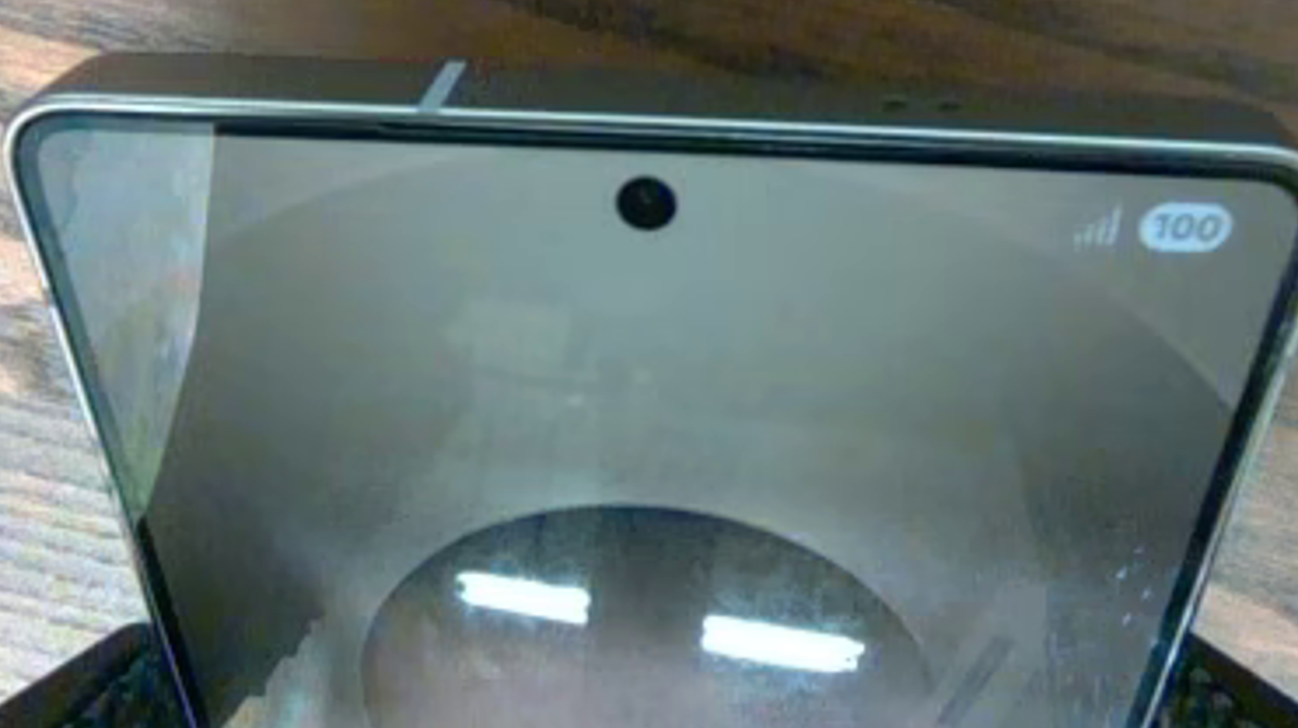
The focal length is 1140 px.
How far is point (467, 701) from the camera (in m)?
0.097
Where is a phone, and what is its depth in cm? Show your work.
Location: (683, 411)
Opposite edges: (117, 484), (1222, 517)
Size in pixels = √((1222 − 117)² + (517 − 484)²) = 1105 px
True size ≈ 8.6 cm
Distance from the camera = focal length × true size / size in pixels = 1140 × 8.6 / 1105 = 8.9 cm
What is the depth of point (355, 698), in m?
0.098
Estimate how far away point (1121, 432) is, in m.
0.080
